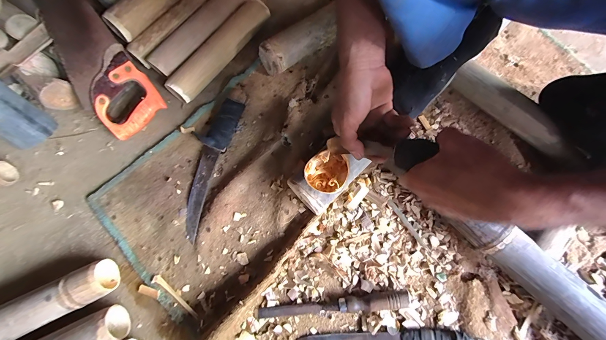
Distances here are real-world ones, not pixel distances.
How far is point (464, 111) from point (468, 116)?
0.011 metres

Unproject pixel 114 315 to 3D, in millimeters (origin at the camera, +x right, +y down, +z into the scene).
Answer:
(-290, 225, 404)

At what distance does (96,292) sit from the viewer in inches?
15.67

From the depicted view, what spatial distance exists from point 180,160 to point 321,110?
29.0cm

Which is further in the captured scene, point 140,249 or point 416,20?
point 140,249

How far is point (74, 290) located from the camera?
38.9cm

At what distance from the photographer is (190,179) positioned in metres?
0.495

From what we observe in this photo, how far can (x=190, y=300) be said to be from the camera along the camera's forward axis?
17.22 inches

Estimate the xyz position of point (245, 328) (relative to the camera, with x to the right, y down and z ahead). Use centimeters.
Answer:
(-9.2, 25.3, 41.8)

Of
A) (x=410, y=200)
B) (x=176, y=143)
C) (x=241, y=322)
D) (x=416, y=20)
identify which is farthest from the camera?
(x=176, y=143)

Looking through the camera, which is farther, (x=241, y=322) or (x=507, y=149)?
(x=507, y=149)

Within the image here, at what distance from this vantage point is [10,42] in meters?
0.506

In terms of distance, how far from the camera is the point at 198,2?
0.551 meters

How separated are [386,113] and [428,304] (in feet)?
1.018

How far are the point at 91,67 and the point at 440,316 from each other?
747 mm

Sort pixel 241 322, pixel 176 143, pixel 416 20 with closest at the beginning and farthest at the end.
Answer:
pixel 416 20, pixel 241 322, pixel 176 143

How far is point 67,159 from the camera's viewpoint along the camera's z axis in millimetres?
515

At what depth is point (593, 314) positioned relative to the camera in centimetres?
34.8

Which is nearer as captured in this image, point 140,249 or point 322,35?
point 140,249

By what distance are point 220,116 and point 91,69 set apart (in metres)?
0.254

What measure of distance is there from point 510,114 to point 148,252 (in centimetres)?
68.0

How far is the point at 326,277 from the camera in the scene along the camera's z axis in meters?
0.441

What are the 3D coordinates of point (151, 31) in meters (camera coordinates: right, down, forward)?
(-0.304, -0.280, 0.527)
